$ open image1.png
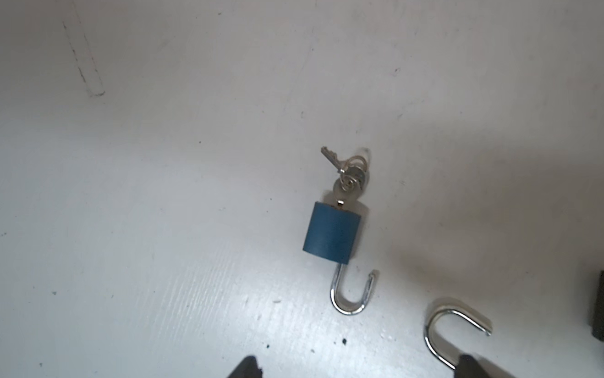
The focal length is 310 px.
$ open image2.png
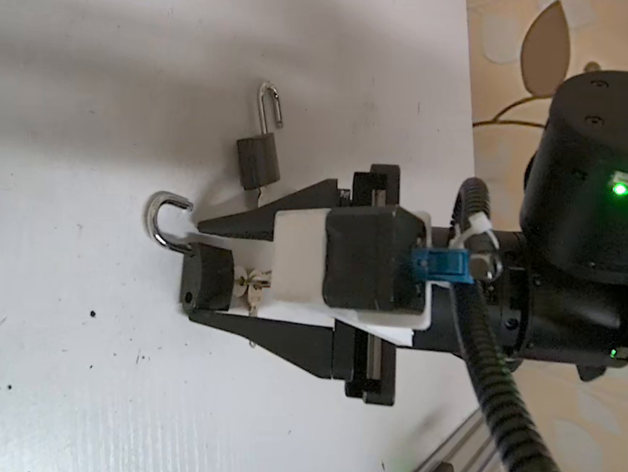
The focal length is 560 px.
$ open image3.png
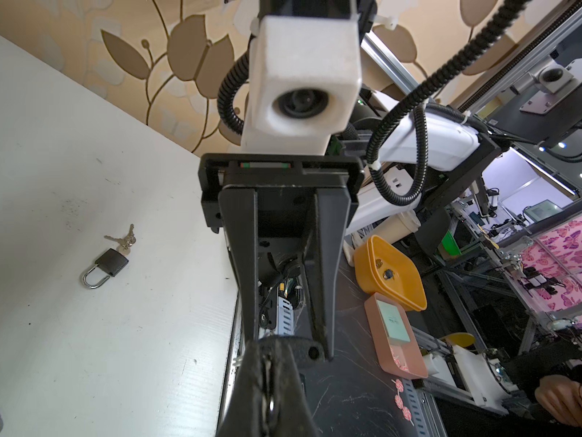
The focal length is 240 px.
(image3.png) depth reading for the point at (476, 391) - 29.2 inches.
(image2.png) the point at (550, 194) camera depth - 9.0 inches.
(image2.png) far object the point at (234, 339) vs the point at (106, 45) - The point at (234, 339).
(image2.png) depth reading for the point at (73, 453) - 9.2 inches.
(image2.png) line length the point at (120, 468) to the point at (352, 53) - 13.0 inches.
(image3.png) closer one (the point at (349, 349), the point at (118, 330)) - The point at (118, 330).
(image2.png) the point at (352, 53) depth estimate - 17.7 inches.
